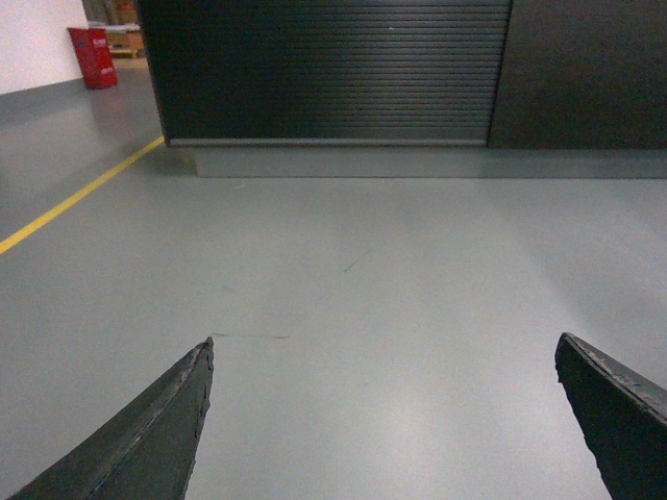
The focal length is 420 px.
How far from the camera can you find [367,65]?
1.63 metres

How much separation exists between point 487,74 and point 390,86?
36.9 cm

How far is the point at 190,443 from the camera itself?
3.47 inches

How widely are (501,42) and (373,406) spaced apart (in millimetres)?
1413

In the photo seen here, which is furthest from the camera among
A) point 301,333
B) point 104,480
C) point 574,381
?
point 301,333

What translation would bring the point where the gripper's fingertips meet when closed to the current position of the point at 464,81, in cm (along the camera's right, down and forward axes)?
(46.2, -71.2, 153.7)

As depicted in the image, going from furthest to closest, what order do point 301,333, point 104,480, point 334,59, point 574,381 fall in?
point 334,59 → point 301,333 → point 574,381 → point 104,480

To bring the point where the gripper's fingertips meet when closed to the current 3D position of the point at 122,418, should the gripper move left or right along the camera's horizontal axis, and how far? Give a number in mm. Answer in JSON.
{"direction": "left", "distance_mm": 48}

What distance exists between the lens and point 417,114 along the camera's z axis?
1.72 meters

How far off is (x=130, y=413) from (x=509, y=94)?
183.5cm

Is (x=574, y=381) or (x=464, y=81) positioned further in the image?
(x=464, y=81)

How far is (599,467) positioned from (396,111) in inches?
69.67

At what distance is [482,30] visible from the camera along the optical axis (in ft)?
5.03

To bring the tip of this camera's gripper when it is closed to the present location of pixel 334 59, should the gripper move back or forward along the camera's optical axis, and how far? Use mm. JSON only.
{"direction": "forward", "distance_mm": 1519}

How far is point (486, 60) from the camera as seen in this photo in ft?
5.21

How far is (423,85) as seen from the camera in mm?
1657

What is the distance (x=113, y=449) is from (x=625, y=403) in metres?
0.09

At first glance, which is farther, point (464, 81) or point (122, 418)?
point (464, 81)

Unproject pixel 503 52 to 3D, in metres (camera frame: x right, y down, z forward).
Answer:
(0.596, -0.766, 1.562)

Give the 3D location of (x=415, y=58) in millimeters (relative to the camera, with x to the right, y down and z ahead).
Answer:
(275, -762, 1604)

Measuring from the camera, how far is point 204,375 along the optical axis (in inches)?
3.68

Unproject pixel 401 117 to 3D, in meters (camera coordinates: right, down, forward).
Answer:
(0.242, -0.583, 1.734)

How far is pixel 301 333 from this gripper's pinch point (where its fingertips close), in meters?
0.91

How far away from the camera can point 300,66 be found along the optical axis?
1.64m

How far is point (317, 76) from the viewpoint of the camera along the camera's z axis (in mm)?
1659
